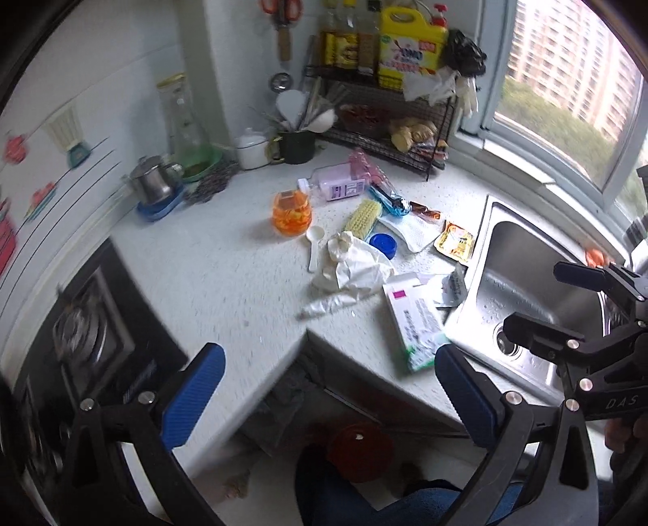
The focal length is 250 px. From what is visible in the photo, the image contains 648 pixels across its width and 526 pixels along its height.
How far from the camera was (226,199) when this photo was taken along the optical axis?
45.8 cm

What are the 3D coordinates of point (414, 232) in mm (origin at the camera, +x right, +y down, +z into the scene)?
(144, -64, 393)

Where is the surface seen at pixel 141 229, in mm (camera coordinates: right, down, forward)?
(-401, -91, 420)

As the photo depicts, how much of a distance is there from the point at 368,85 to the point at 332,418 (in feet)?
3.583

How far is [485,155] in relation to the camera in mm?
472

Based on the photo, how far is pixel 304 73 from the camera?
1.601 ft

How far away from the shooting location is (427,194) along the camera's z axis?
46.8 centimetres

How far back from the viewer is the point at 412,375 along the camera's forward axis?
271 millimetres

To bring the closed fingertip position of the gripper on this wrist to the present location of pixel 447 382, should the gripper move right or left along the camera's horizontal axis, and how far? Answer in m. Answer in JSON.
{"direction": "right", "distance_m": 0.052}

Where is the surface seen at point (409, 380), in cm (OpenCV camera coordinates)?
(9.9, 13.1, 26.7)

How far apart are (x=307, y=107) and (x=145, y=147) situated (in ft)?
1.313

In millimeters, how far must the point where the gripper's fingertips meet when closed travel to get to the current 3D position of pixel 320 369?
518

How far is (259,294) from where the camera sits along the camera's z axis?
33.6 cm

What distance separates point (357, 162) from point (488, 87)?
41.5cm

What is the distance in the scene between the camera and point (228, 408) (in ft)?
0.808

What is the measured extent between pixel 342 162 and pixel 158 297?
469mm

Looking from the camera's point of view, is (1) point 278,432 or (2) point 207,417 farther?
(1) point 278,432

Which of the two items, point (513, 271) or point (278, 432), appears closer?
point (513, 271)

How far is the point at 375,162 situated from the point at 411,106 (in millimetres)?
184

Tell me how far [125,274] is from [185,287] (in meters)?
0.154

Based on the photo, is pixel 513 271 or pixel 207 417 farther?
pixel 513 271

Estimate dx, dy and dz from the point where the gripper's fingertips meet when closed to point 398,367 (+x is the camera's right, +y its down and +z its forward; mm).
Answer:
(86, 82, 147)

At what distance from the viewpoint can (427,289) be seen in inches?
13.22

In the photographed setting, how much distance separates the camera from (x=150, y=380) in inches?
9.84

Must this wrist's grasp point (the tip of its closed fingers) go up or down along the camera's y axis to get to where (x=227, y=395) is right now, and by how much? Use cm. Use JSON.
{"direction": "down", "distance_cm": 11.5}

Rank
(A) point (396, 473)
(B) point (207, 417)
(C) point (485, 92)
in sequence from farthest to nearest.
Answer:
(A) point (396, 473)
(C) point (485, 92)
(B) point (207, 417)

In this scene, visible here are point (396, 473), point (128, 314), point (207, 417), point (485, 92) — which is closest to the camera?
point (207, 417)
